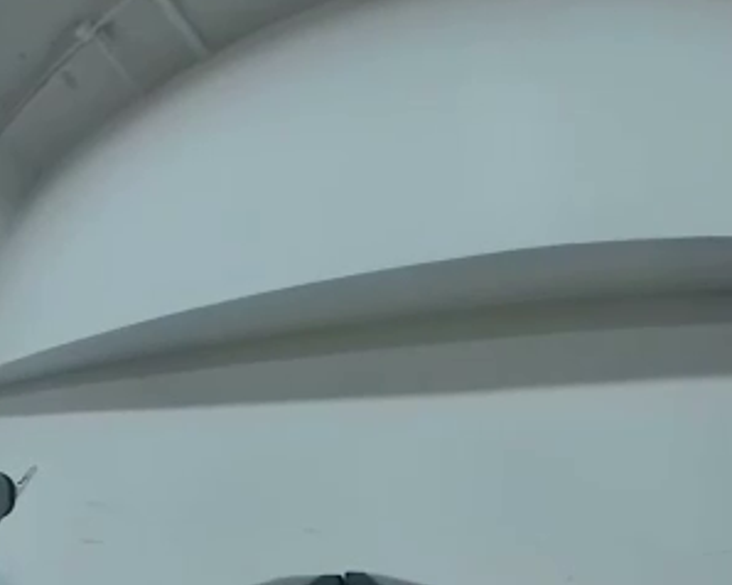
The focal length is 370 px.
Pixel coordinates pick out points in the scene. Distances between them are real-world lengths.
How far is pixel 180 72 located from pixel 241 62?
600mm

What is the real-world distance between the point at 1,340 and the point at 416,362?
5.161 feet

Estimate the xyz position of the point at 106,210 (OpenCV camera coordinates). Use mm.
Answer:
(-882, -327, 1153)

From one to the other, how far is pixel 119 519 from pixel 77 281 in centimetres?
72.7

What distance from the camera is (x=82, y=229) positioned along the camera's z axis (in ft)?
3.862

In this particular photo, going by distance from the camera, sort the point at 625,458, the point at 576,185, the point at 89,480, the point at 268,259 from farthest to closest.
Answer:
1. the point at 89,480
2. the point at 268,259
3. the point at 576,185
4. the point at 625,458

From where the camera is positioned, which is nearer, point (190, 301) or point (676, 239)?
point (676, 239)

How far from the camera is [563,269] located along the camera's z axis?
0.537m

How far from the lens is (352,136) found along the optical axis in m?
0.804

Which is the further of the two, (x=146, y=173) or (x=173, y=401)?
(x=146, y=173)

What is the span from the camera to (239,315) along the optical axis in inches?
27.65

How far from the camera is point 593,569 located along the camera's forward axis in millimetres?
376

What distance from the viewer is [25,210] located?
1.878 metres

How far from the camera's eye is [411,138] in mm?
732

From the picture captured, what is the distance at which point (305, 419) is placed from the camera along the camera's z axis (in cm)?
64.7

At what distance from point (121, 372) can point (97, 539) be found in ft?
1.511

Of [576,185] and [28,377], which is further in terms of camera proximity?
[28,377]

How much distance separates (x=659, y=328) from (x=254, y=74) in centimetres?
139.1

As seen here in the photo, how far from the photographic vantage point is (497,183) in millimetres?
598

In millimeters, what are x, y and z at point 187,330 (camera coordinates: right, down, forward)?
(-387, 71, 760)

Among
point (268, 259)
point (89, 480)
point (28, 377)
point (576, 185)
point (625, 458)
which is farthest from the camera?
point (28, 377)

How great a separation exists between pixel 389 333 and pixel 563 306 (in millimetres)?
311

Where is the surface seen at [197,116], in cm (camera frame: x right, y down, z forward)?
(-57.3, -64.2, 124.1)
